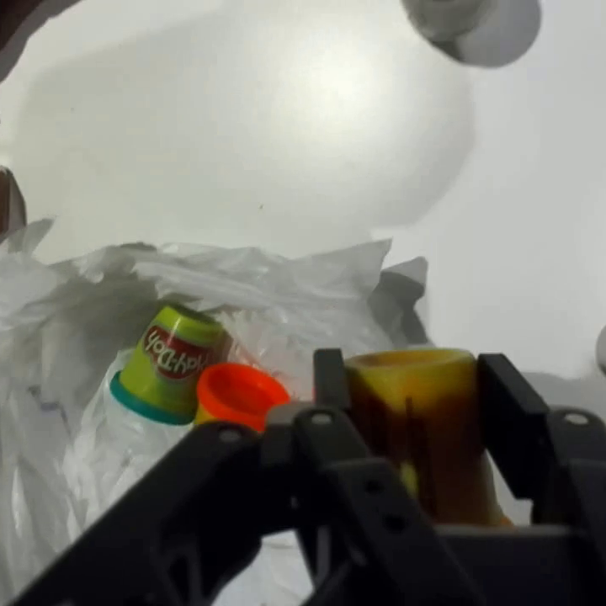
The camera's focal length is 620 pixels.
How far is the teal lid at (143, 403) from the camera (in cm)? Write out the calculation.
True size ≈ 4.2 cm
Endpoints: (110, 381), (175, 424)
Size in the image = √((175 - 110)² + (424 - 381)²) = 78 px
Distance from the camera = focal length × true size / size in the image = 620 × 4.2 / 78 = 33.4 cm
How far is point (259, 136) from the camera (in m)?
0.333
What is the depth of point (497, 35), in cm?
29.4
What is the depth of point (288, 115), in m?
0.328
